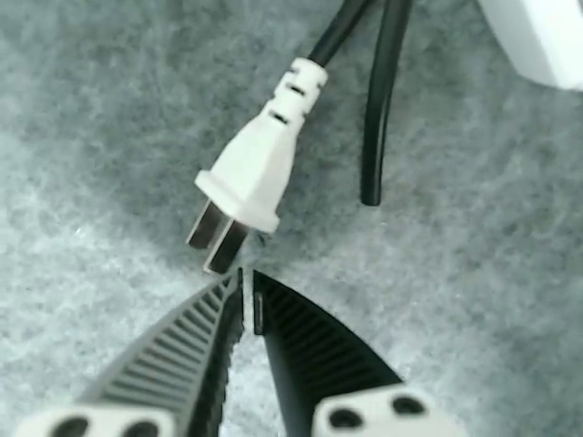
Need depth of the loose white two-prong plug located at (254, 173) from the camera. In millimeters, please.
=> 92 mm.
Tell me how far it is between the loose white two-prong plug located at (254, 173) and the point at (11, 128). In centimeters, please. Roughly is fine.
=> 6 cm.
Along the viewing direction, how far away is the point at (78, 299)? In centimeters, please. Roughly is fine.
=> 12 cm.
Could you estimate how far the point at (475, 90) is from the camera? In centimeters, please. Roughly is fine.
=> 10 cm.
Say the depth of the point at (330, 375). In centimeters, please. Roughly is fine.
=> 9 cm.
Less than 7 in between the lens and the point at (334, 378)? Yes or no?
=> Yes.
